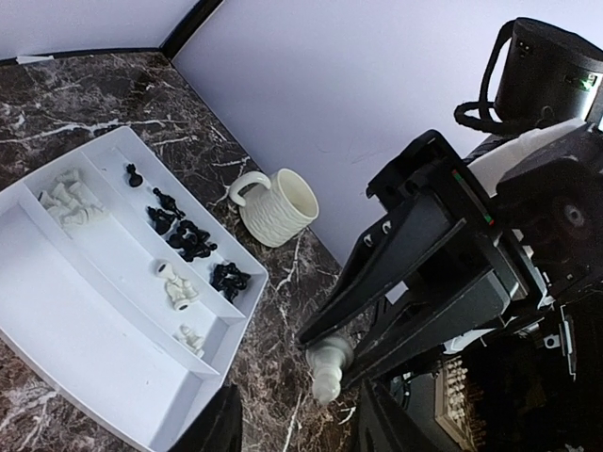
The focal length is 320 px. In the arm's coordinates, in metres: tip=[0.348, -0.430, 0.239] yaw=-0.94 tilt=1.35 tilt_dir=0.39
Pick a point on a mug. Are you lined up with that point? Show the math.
Mug: at (279, 206)
Going straight down, the gripper lands at: (113, 431)
Error right in the image ≈ 0.117 m
Error up in the image ≈ 0.323 m
Image right, in the arm's axes = (cos(yaw), sin(yaw)) = (cos(-0.94), sin(-0.94)) = (0.590, -0.808)
Image up, in the arm's axes = (-sin(yaw), cos(yaw)) = (0.808, 0.590)
Move = error right × image right + error up × image up = 0.117 × (0.590, -0.808) + 0.323 × (0.808, 0.590) = (0.330, 0.096) m
Target = tip + move = (0.348, -0.430) + (0.330, 0.096) = (0.678, -0.334) m
Length of the move = √(0.330² + 0.096²) = 0.344 m
Lined up (within 0.02 m)? 0.344 ≥ 0.02, so no
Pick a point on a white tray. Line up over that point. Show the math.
White tray: at (89, 315)
Going straight down, the gripper lands at: (113, 431)
Error right in the image ≈ -0.045 m
Error up in the image ≈ 0.094 m
Image right, in the arm's axes = (cos(yaw), sin(yaw)) = (cos(-0.94), sin(-0.94)) = (0.590, -0.808)
Image up, in the arm's axes = (-sin(yaw), cos(yaw)) = (0.808, 0.590)
Move = error right × image right + error up × image up = -0.045 × (0.590, -0.808) + 0.094 × (0.808, 0.590) = (0.049, 0.092) m
Target = tip + move = (0.348, -0.430) + (0.049, 0.092) = (0.397, -0.338) m
Length of the move = √(0.049² + 0.092²) = 0.104 m
Lined up before moving (within 0.02 m)? 0.104 ≥ 0.02, so no
